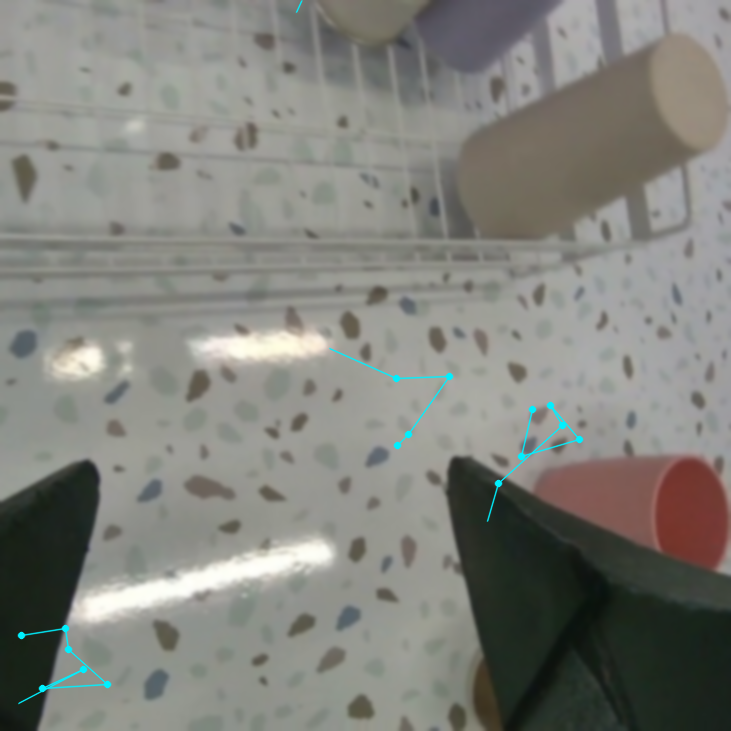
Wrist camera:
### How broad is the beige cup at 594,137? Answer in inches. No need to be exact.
Best guess: 3 inches.

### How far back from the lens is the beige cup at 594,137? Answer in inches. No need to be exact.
The camera is 12 inches from the beige cup at 594,137.

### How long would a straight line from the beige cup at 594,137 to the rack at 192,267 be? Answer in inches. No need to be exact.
About 9 inches apart.

